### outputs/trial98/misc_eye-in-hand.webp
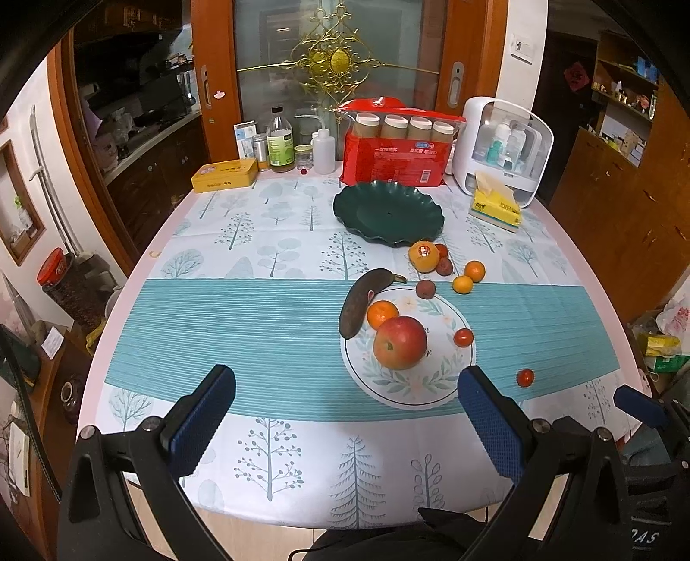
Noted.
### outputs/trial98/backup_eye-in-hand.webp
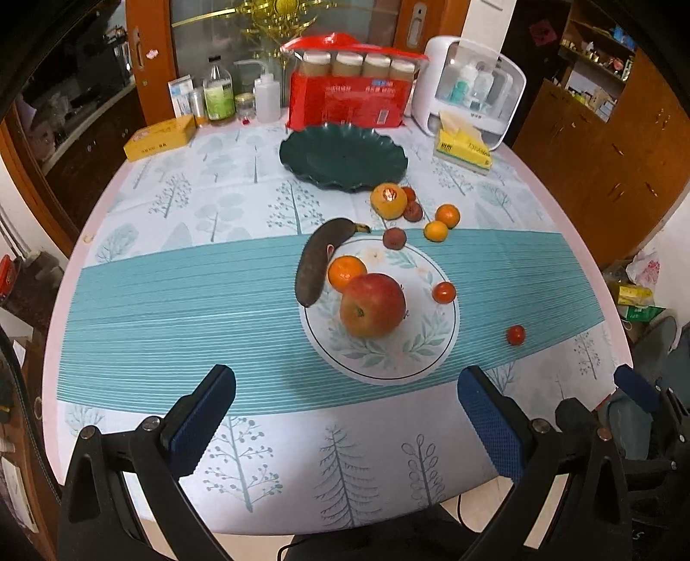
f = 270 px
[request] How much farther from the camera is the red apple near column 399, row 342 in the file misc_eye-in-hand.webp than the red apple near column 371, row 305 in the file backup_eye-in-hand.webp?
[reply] 5.3 centimeters
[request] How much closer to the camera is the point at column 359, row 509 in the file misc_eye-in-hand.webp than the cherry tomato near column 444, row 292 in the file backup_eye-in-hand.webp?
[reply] 9.0 centimeters
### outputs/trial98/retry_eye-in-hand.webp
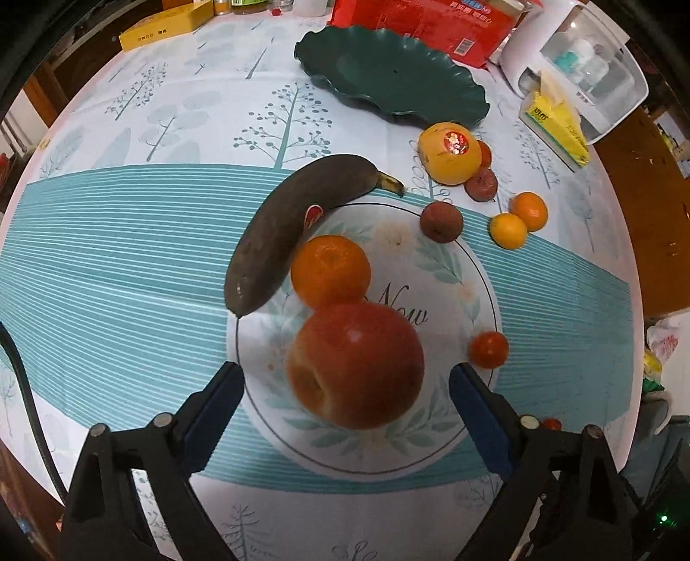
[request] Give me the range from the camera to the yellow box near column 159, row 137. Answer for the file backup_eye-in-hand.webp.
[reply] 43.5 centimeters
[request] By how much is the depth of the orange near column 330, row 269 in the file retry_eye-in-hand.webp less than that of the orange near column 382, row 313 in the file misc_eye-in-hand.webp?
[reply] 22.2 centimeters
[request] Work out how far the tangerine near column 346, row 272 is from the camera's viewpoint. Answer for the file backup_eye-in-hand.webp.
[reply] 29.8 centimeters
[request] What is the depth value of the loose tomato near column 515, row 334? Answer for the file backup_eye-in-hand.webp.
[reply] 29.8 centimeters
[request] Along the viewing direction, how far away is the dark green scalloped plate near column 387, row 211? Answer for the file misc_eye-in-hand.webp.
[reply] 56.9 centimeters
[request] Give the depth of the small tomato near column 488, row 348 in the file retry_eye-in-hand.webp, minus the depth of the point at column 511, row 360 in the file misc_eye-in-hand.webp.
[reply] -18.6 centimeters
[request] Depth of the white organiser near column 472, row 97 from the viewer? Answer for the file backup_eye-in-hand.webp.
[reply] 47.3 centimeters
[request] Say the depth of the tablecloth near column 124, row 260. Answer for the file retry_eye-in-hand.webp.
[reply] 15.0 centimeters
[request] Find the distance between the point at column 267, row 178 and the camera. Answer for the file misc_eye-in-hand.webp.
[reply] 68.6 centimeters
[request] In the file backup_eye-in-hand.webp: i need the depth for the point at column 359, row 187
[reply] 43.0 centimeters
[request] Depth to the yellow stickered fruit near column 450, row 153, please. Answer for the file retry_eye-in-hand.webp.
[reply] 17.0 centimeters
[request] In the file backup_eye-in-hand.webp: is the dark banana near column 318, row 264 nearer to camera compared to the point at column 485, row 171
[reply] Yep
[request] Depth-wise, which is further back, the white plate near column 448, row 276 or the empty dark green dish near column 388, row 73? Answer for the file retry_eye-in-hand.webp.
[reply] The empty dark green dish
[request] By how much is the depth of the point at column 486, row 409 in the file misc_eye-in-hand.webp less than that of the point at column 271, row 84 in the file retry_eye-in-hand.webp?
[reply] 12.9 centimeters
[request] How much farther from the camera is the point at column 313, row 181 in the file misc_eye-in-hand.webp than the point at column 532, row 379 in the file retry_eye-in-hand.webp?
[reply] 48.3 centimeters
